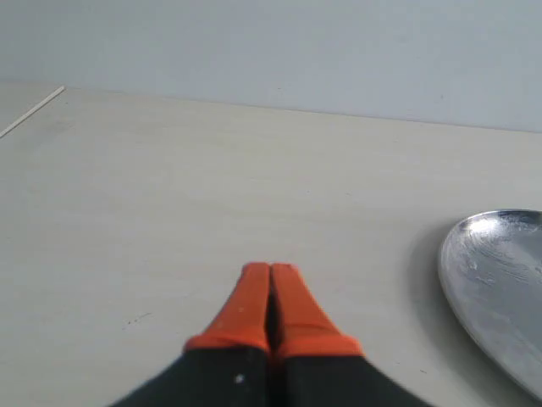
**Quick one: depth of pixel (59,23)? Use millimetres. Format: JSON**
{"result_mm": 609}

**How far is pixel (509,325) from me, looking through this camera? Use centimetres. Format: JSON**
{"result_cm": 32.9}

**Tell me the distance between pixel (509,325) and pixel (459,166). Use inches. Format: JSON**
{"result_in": 10.2}

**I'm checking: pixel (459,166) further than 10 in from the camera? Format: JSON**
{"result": true}

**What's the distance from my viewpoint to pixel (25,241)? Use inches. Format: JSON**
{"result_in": 14.9}

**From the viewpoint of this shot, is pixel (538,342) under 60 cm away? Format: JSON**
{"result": true}

